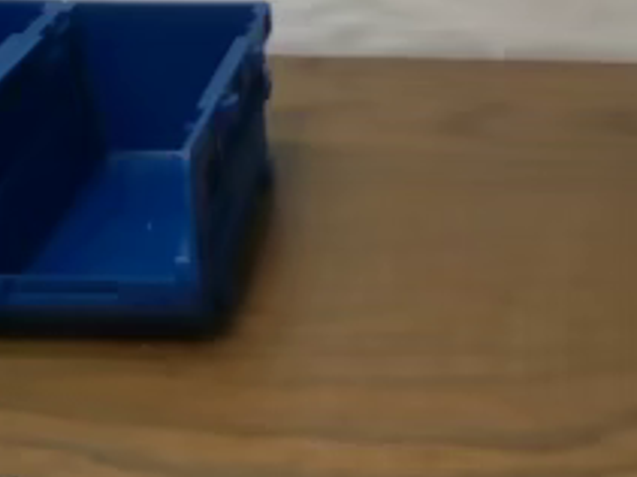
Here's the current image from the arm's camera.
| less depth (the point at x=442, y=360 vs the point at x=197, y=31) | the point at x=442, y=360 |
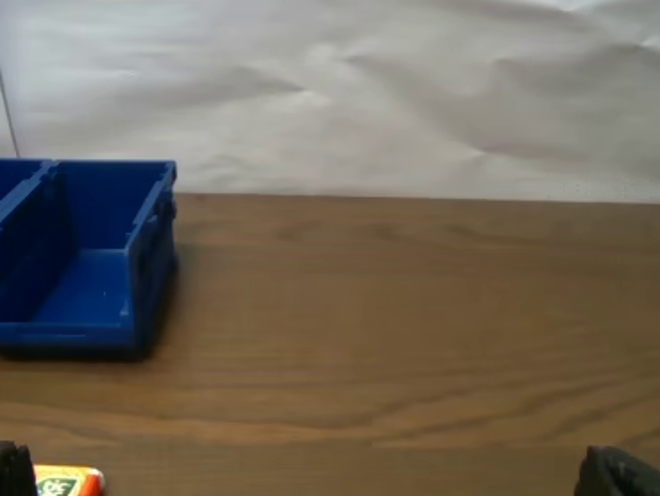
| less depth (the point at x=38, y=444 vs the point at x=145, y=181) | the point at x=38, y=444 |
